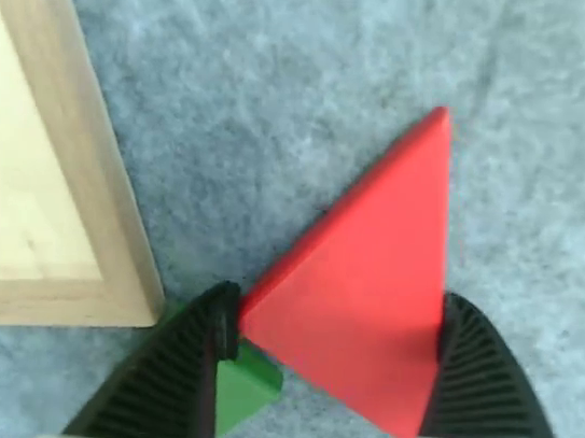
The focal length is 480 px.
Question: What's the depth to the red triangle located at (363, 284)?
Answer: 10cm

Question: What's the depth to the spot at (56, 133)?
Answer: 10cm

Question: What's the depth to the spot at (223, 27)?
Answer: 9cm

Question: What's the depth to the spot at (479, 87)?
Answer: 9cm

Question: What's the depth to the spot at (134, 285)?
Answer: 12cm

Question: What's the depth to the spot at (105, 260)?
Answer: 12cm

